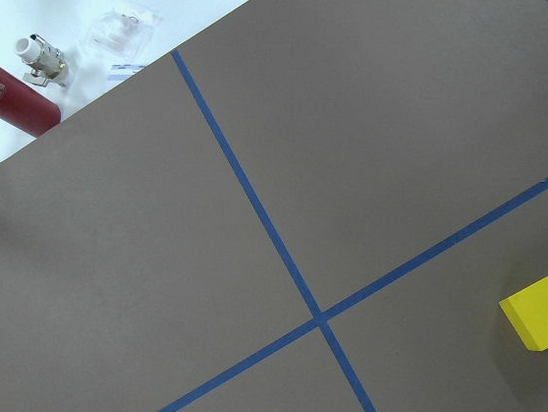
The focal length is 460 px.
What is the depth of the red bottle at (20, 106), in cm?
70.2
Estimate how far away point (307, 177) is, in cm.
52.1
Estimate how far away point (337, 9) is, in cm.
56.4
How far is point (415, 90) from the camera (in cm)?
51.8
